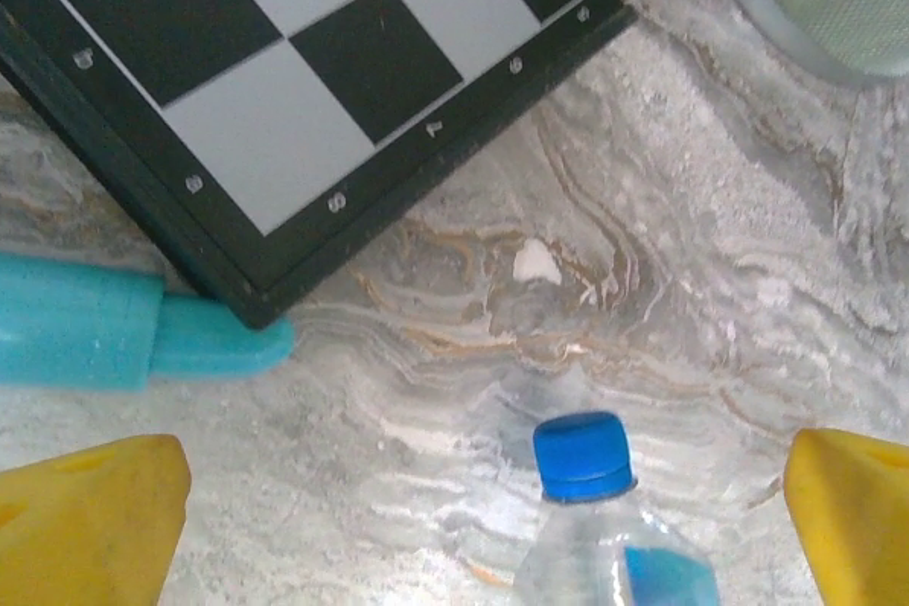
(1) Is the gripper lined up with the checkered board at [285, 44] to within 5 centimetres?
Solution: No.
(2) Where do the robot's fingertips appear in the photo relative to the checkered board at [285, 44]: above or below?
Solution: Below.
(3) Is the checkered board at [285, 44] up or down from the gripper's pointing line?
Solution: Up.
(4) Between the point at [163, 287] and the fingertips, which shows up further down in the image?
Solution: The fingertips.
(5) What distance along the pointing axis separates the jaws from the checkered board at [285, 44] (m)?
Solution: 0.106 metres.
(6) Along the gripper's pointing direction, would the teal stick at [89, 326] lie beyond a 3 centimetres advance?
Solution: Yes.
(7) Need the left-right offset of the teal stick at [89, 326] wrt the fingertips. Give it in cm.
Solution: Left: 9.5 centimetres.
